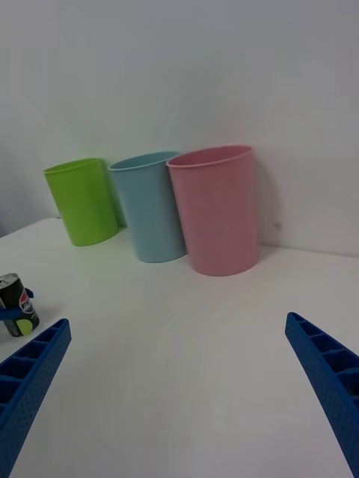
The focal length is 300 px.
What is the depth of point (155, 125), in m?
0.640
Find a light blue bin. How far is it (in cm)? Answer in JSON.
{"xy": [146, 195], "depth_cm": 56.6}
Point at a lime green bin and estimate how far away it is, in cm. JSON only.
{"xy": [82, 196], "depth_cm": 75.7}
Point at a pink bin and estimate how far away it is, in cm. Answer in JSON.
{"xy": [216, 199], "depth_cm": 48.1}
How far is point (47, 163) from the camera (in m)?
0.964
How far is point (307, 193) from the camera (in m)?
0.523
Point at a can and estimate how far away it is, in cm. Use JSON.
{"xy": [13, 293], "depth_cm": 48.1}
